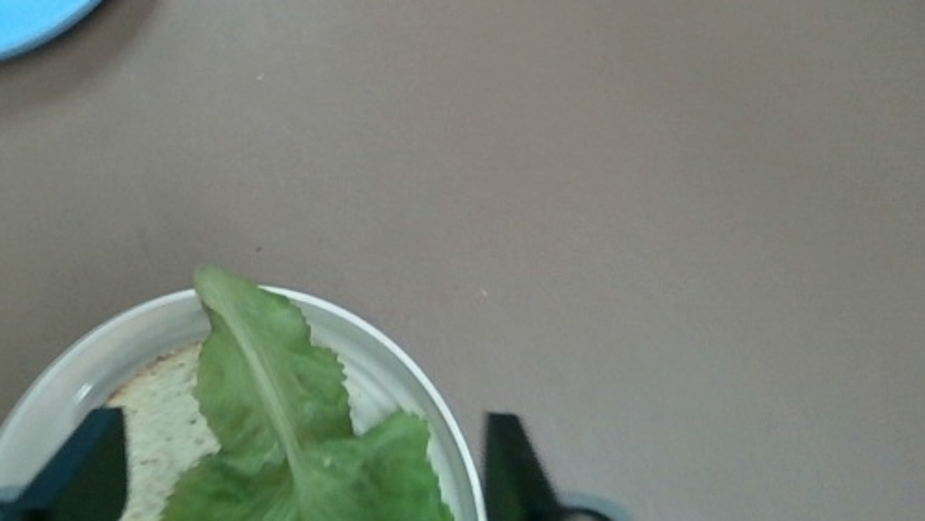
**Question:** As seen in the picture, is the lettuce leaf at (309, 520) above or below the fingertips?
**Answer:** below

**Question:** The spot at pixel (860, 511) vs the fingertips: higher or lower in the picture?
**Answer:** lower

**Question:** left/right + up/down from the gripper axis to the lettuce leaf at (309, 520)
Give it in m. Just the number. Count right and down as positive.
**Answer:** (-0.004, 0.057)

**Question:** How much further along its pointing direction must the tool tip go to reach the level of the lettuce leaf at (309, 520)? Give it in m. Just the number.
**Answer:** 0.060

